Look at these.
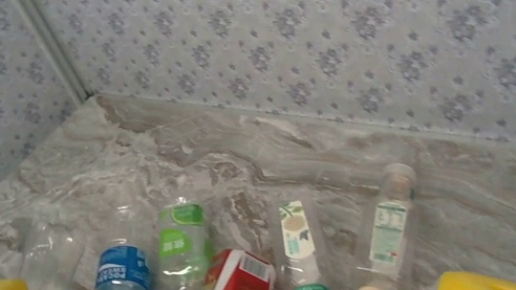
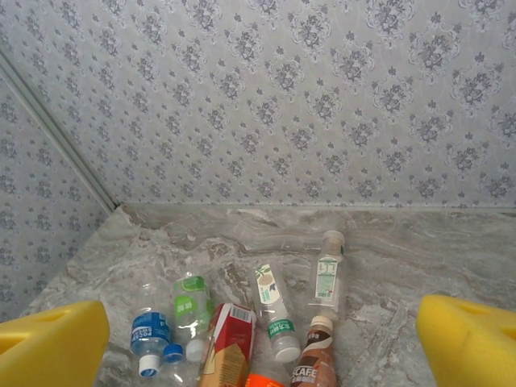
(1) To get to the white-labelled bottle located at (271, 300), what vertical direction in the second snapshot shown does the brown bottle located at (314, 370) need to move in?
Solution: up
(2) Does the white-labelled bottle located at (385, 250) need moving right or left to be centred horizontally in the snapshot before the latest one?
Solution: left
